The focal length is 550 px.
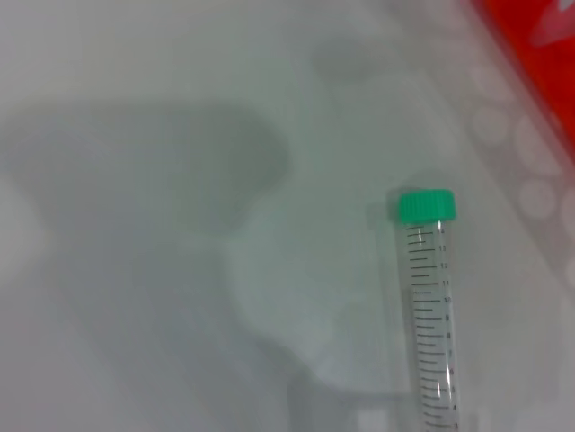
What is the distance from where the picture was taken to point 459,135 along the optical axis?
0.232m

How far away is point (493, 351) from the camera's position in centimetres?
22.2

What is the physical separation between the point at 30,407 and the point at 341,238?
0.415 ft

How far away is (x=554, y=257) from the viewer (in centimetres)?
23.3

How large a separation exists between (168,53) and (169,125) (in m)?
0.029

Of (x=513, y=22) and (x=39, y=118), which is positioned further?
(x=513, y=22)

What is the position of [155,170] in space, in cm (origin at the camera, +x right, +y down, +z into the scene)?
(-4.7, -1.8, 20.7)

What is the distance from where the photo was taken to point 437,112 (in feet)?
0.760

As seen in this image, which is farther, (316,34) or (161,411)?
(316,34)

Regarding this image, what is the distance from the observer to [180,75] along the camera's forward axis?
0.214m

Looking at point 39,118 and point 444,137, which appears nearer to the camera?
point 39,118

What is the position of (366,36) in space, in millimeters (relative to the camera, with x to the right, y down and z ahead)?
(35, -76, 230)

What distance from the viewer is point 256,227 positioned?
0.211 meters

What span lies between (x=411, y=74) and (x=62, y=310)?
166 millimetres

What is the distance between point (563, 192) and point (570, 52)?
0.191 feet

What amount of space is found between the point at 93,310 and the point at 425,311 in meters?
0.126

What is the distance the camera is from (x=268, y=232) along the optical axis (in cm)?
21.2

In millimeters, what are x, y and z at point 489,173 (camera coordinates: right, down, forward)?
(88, -19, 232)

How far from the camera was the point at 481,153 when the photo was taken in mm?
233

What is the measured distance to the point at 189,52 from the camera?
0.216 metres

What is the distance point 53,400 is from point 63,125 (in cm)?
9.8
